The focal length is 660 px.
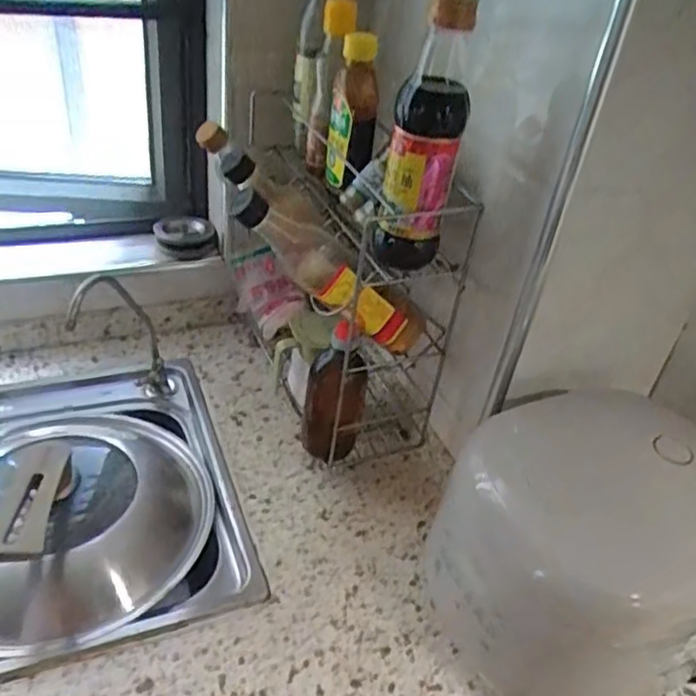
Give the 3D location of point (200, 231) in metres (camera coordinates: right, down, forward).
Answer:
(-0.218, -0.172, 0.981)

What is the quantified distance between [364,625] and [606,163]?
483 mm

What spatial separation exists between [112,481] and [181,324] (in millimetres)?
306

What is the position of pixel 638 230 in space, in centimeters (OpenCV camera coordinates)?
(27.2, -11.0, 62.3)

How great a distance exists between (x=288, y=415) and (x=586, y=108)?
20.75 inches

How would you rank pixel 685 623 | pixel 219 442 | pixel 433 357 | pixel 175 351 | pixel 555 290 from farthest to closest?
pixel 175 351, pixel 219 442, pixel 433 357, pixel 555 290, pixel 685 623

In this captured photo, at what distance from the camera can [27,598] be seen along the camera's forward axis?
2.064ft

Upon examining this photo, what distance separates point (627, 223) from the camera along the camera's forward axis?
0.611m

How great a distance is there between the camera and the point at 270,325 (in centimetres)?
93.6

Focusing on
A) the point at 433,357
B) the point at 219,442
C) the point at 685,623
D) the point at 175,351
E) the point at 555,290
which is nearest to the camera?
the point at 685,623

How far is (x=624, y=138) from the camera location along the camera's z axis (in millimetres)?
545

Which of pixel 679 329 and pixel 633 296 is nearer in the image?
pixel 633 296

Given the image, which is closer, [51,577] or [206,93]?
[51,577]

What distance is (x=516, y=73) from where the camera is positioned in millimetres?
690

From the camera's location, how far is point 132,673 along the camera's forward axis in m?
0.596

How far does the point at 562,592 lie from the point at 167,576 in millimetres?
383

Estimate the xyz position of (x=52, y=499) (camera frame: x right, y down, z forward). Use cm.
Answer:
(-29.4, 15.1, 66.1)

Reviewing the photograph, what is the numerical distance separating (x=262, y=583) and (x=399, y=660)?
154 mm

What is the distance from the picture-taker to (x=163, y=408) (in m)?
0.871

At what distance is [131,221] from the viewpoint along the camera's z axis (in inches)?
40.14

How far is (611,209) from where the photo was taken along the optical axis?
23.30 inches

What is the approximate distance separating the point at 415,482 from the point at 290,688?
28.3 centimetres

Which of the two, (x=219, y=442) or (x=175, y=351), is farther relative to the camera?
(x=175, y=351)
